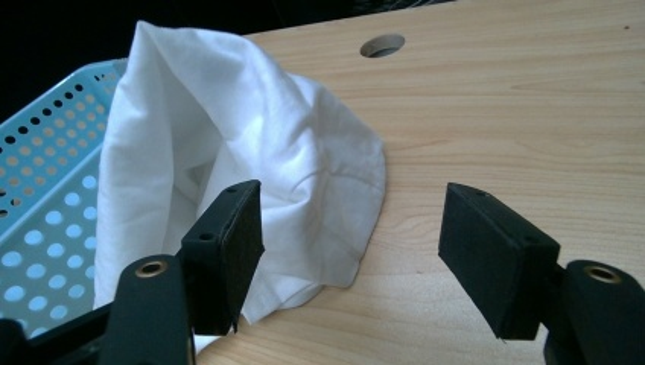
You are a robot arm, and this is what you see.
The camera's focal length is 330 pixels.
The range from the camera to pixel (209,257) is 0.07m.
Of pixel (402,23) and pixel (336,251), the lower depth value goes to pixel (336,251).
The depth of pixel (69,67) is 1.08m.
Measured point to point, pixel (336,251) and pixel (402,23) are 0.32m apart.
Comparing pixel (507,61) and pixel (276,324), the smaller distance from the camera belongs to pixel (276,324).
Straight-line distance, pixel (507,61) to pixel (537,134): 0.09m.
